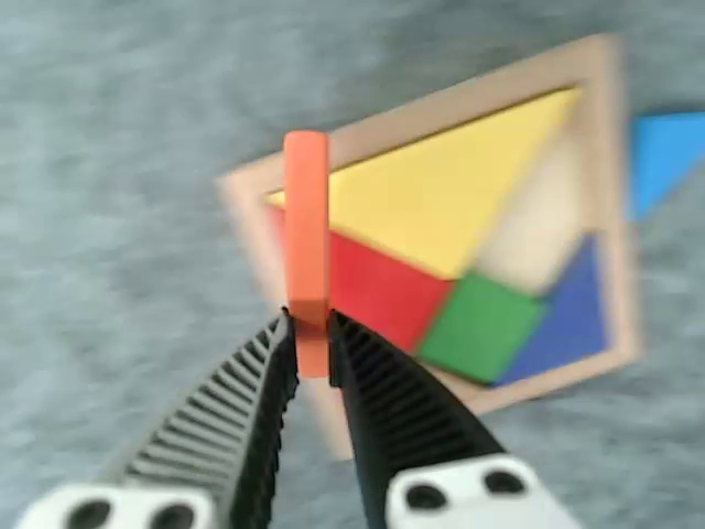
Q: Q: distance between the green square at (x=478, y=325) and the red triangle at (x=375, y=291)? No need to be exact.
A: approx 0.04 m
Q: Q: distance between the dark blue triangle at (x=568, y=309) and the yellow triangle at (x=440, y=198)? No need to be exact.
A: approx 0.06 m
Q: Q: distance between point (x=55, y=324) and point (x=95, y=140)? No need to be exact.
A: approx 0.07 m
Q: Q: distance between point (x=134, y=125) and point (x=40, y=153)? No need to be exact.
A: approx 0.03 m
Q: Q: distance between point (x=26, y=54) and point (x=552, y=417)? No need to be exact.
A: approx 0.22 m
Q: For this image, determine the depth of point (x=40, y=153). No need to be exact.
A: It's 0.16 m away.
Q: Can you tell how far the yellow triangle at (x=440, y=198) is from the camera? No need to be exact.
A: Estimated at 0.17 m.
